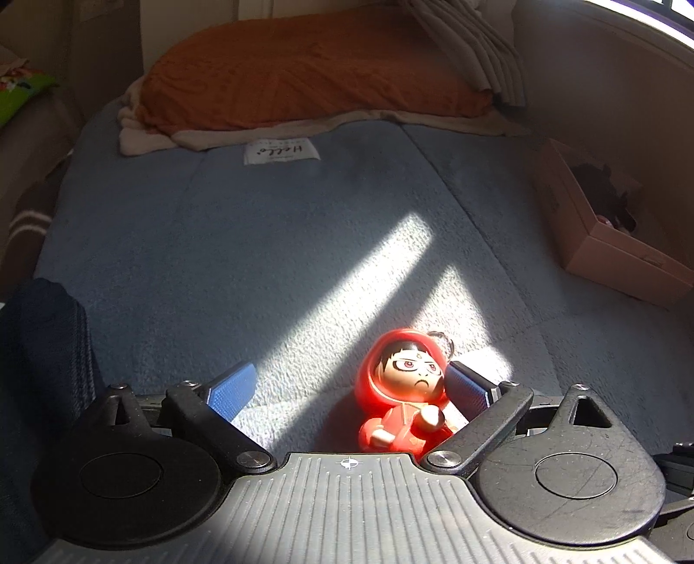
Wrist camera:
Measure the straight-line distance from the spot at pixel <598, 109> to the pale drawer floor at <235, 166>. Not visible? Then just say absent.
absent
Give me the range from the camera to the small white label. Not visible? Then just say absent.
36.0 centimeters
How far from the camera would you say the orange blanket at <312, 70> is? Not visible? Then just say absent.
39.6 centimeters
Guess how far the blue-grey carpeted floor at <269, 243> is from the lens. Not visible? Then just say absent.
25.0 centimeters
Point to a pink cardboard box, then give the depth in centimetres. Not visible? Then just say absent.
<607, 247>, 23.7 centimeters
